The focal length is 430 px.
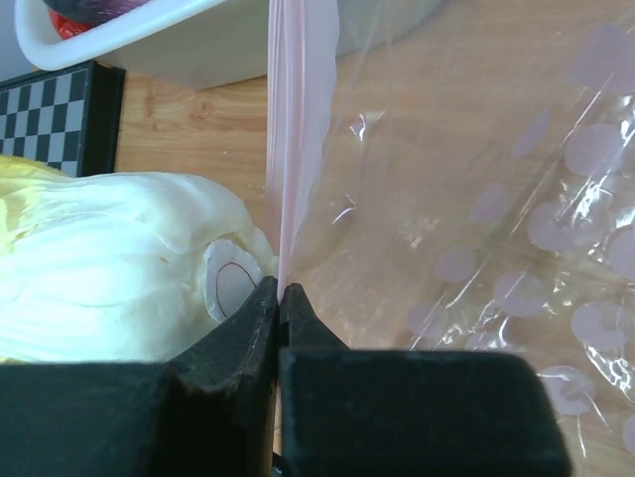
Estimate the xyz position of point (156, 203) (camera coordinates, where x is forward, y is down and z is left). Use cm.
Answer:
(13.9, -1.2, 5.4)

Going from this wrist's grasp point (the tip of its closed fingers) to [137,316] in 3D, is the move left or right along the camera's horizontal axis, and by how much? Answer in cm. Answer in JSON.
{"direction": "left", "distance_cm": 4.2}

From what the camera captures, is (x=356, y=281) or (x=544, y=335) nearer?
(x=544, y=335)

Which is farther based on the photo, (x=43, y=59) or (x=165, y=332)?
(x=43, y=59)

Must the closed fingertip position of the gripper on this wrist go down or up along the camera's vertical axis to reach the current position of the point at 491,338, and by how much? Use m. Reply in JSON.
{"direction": "down", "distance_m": 0.043}

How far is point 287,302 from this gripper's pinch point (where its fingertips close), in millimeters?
30

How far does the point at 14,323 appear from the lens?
13.6 centimetres

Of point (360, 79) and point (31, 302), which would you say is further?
point (360, 79)

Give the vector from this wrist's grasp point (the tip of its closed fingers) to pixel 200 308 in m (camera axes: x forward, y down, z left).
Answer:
(-0.013, 0.005, 0.025)

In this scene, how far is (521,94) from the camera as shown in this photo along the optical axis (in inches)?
10.35

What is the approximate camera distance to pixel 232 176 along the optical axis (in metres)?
0.388

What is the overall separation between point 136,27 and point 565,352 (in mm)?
300

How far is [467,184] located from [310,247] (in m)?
0.125

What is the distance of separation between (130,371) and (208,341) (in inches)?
2.34

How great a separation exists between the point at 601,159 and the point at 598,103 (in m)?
0.032

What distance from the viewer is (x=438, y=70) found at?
291mm

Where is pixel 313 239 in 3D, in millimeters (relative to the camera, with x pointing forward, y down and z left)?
(334, 1, 4)

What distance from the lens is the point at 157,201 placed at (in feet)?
0.456

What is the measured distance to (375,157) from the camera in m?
0.312

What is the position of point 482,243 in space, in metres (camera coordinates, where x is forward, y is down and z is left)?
(0.269, 0.003, -0.102)

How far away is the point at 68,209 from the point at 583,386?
0.266m

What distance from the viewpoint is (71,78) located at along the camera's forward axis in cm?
48.9

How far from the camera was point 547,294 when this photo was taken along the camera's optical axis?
0.248m

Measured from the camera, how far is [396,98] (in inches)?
12.04

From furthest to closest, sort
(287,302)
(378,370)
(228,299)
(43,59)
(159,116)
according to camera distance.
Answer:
(159,116)
(43,59)
(228,299)
(287,302)
(378,370)

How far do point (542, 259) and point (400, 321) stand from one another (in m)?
0.095

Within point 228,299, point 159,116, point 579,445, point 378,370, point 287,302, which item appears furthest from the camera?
point 159,116
